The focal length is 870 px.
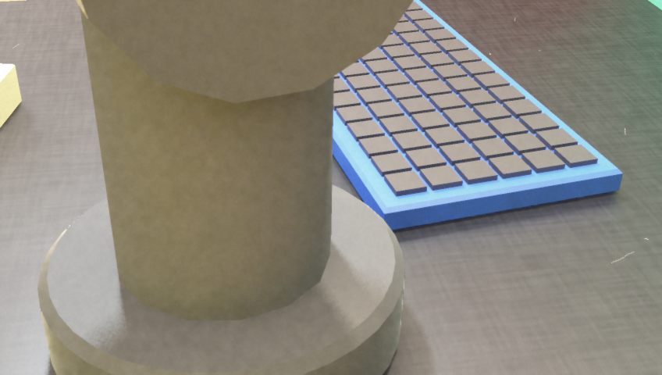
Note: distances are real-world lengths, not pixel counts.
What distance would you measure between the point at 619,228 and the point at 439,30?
22.4cm

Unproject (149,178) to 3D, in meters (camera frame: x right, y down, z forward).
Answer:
(-0.058, -0.003, 0.279)

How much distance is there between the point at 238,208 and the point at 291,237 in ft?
0.086

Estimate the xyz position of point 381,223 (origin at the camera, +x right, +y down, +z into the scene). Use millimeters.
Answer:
(21, 15, 358)

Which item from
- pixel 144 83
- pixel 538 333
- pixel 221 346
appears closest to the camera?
pixel 144 83

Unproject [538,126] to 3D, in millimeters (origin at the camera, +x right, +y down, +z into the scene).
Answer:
(113, -33, 472)

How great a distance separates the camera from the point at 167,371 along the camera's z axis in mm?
283

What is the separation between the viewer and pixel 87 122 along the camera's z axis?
505mm

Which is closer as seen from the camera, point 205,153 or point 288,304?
point 205,153

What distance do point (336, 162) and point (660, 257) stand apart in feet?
0.562

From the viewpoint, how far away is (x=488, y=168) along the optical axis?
433mm

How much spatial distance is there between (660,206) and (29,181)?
1.061 ft

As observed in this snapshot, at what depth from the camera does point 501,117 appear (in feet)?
1.584

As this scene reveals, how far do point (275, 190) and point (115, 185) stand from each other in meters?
0.056

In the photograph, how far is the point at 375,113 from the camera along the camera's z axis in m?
0.483

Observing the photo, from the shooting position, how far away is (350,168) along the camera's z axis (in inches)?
17.55

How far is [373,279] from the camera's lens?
0.326 m

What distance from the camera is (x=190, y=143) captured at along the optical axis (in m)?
0.267

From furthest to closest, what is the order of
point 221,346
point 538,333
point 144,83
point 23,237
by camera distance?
point 23,237 > point 538,333 > point 221,346 > point 144,83

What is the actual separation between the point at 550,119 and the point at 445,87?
6.7cm

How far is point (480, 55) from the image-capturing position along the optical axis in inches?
22.13

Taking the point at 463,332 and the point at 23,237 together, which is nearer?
the point at 463,332
